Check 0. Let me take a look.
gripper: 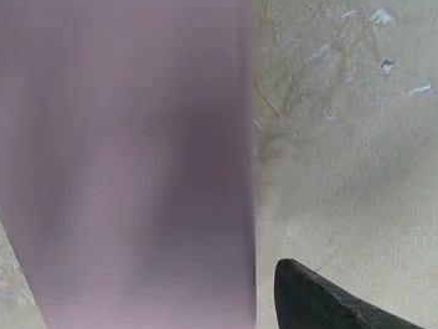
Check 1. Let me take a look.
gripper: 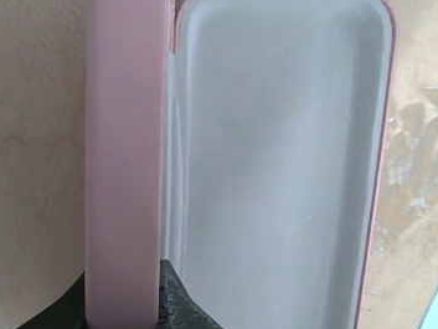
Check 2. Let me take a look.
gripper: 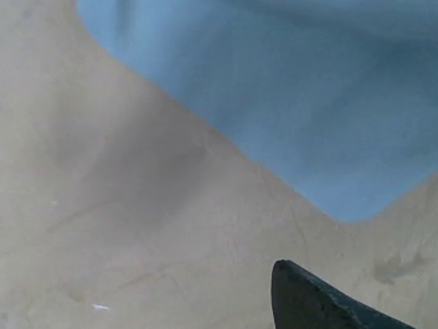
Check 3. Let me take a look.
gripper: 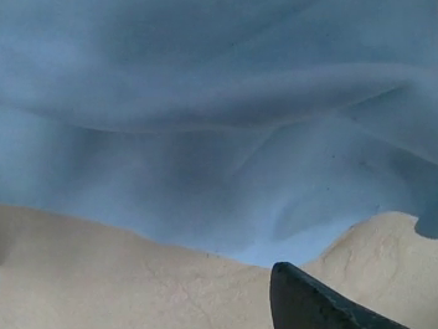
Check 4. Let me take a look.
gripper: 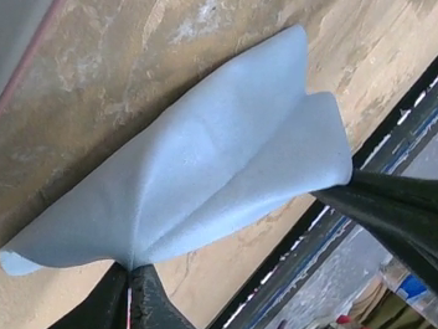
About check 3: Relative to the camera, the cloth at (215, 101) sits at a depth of 4.7 in.
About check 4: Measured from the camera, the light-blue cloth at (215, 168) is 6.3 in away.
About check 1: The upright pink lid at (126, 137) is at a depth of 3.3 in.
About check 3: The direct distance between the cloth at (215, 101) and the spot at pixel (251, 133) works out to 0.6 in.
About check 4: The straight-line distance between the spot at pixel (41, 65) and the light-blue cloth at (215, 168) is 2.6 in.
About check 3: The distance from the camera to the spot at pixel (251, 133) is 5.2 in.
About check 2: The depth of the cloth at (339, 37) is 6.2 in.
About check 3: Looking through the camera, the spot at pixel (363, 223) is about 6.6 in away.
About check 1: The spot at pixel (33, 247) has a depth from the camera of 6.0 in.
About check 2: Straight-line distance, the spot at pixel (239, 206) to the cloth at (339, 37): 2.9 in.
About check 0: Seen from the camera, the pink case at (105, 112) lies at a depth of 4.2 in.
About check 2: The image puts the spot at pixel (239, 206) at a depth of 7.6 in.
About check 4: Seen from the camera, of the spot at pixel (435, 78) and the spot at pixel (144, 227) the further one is the spot at pixel (435, 78).
